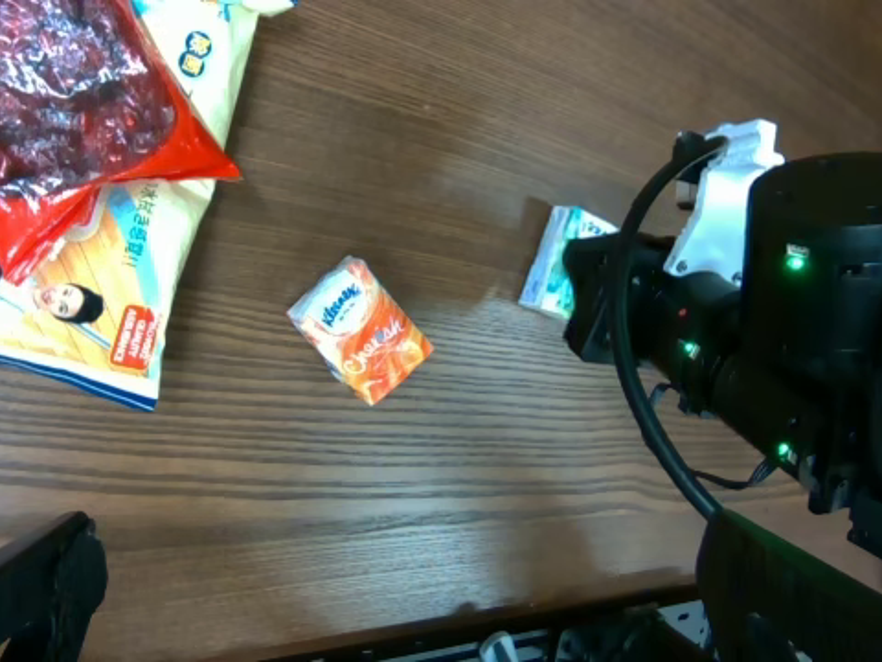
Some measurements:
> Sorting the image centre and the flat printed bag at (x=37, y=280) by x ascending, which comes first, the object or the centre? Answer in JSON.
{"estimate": "the object"}
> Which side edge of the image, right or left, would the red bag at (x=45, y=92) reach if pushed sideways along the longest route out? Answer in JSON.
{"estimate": "right"}
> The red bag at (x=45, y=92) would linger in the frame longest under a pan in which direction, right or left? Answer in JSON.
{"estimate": "left"}
